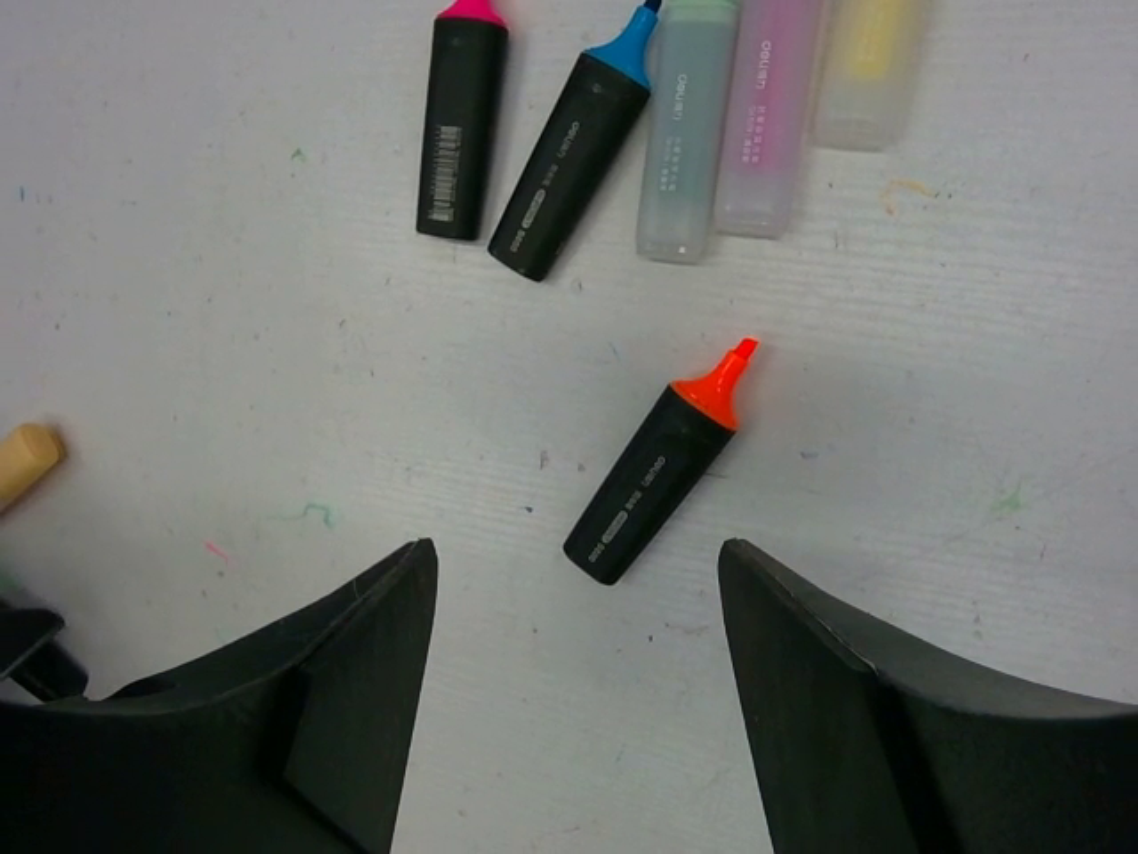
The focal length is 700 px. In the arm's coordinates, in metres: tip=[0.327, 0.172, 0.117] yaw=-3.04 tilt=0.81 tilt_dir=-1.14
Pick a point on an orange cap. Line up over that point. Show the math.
Orange cap: pixel (708, 392)
Going straight down, the gripper lands at: (665, 461)
Offset right in the picture ≈ 0.013 m
Offset up in the picture ≈ 0.023 m
Picture right, in the arm's axes = (cos(yaw), sin(yaw)) = (cos(-3.04), sin(-3.04)) = (-0.995, -0.101)
Picture up, in the arm's axes = (-sin(yaw), cos(yaw)) = (0.101, -0.995)
Move = offset right × picture right + offset up × picture up = 0.013 × (-0.995, -0.101) + 0.023 × (0.101, -0.995) = (-0.011, -0.024) m
New position = tip + move = (0.327, 0.172) + (-0.011, -0.024) = (0.316, 0.148) m
Distance to move = √((-0.011)² + (-0.024)²) = 0.026 m
Lined up to begin with (within 0.02 m)? 0.026 ≥ 0.02, so no
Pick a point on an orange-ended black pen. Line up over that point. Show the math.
Orange-ended black pen: pixel (689, 426)
Going straight down, the gripper lands at: (665, 461)
Offset right in the picture ≈ 0.008 m
Offset up in the picture ≈ 0.012 m
Picture right, in the arm's axes = (cos(yaw), sin(yaw)) = (cos(-3.04), sin(-3.04)) = (-0.995, -0.101)
Picture up, in the arm's axes = (-sin(yaw), cos(yaw)) = (0.101, -0.995)
Move = offset right × picture right + offset up × picture up = 0.008 × (-0.995, -0.101) + 0.012 × (0.101, -0.995) = (-0.007, -0.013) m
New position = tip + move = (0.327, 0.172) + (-0.007, -0.013) = (0.320, 0.159) m
Distance to move = √((-0.007)² + (-0.013)²) = 0.015 m
Lined up to begin with (within 0.02 m)? 0.015 < 0.02, so yes
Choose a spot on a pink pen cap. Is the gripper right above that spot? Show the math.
Pink pen cap: pixel (779, 31)
Going straight down, the gripper lands at: (665, 461)
Offset right in the picture ≈ 0.033 m
Offset up in the picture ≈ 0.132 m
Picture right, in the arm's axes = (cos(yaw), sin(yaw)) = (cos(-3.04), sin(-3.04)) = (-0.995, -0.101)
Picture up, in the arm's axes = (-sin(yaw), cos(yaw)) = (0.101, -0.995)
Move = offset right × picture right + offset up × picture up = 0.033 × (-0.995, -0.101) + 0.132 × (0.101, -0.995) = (-0.020, -0.135) m
New position = tip + move = (0.327, 0.172) + (-0.020, -0.135) = (0.307, 0.037) m
Distance to move = √((-0.020)² + (-0.135)²) = 0.136 m
Lined up (within 0.02 m)? 0.136 ≥ 0.02, so no
